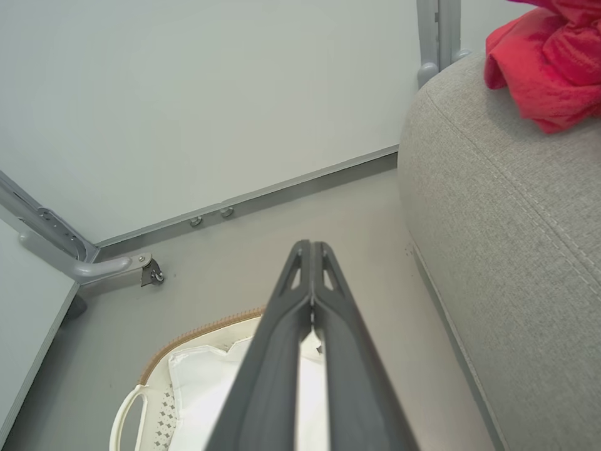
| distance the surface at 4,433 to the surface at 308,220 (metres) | 0.723 |
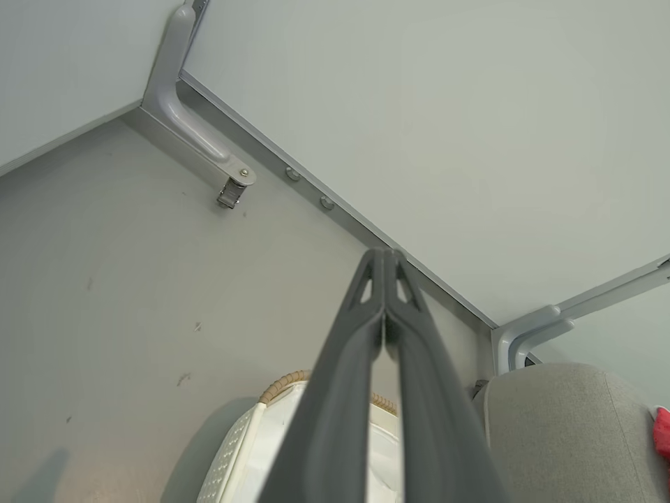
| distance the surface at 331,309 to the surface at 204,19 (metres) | 0.552 |
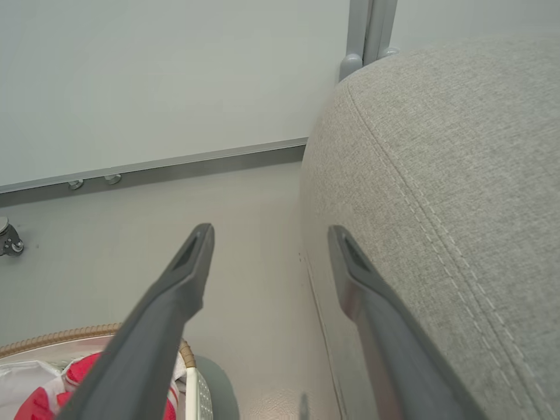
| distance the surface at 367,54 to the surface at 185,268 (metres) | 0.549 |
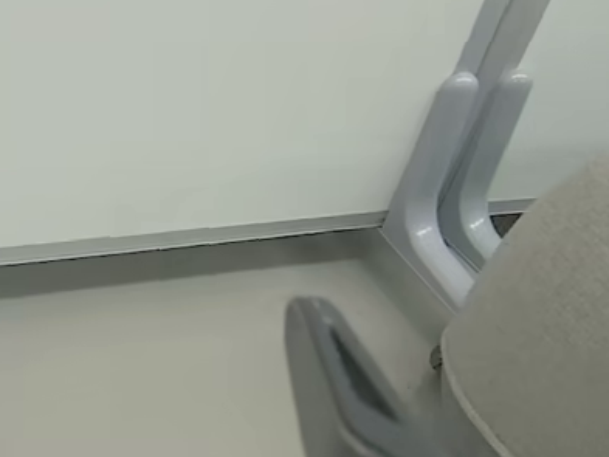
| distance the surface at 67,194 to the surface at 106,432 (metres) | 0.202 |
